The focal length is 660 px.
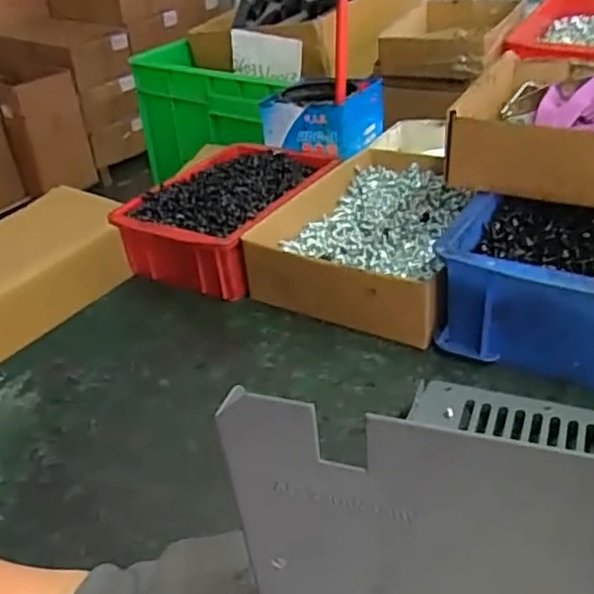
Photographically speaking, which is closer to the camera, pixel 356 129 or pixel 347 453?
pixel 347 453

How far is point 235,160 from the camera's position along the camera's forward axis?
2.208 feet

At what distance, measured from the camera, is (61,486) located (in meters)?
0.387

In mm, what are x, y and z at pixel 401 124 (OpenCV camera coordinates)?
(117, -192, 760)

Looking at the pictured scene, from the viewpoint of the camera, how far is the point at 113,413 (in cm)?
44.2

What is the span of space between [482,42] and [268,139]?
0.913 feet

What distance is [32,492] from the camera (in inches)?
15.18

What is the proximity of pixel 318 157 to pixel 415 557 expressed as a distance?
54.2cm

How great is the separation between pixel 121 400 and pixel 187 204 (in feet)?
0.649

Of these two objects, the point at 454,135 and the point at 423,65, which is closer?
the point at 454,135

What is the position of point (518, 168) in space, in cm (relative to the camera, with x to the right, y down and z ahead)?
(15.7, -9.0, 47.5)

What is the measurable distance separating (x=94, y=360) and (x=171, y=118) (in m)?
0.820

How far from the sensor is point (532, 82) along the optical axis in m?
0.602

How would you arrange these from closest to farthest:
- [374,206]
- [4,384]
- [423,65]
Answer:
[4,384], [374,206], [423,65]

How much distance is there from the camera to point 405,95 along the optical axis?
0.836 metres

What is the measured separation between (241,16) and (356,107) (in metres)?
0.686

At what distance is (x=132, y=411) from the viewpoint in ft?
1.452

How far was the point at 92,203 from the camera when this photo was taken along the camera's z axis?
1.073m

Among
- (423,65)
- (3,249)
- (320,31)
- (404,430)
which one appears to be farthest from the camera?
(320,31)

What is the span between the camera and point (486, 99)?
0.548 m

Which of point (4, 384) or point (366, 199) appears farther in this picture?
point (366, 199)

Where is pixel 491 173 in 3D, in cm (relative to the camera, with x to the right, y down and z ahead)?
(14.1, -8.9, 48.5)

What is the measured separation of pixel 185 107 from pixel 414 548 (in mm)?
1112
